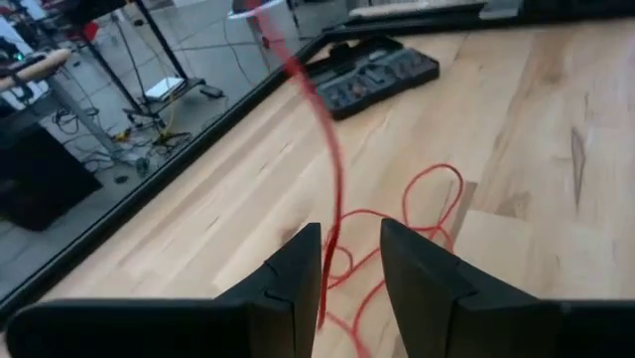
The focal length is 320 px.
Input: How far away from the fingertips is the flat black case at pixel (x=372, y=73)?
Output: Roughly 37.9 cm
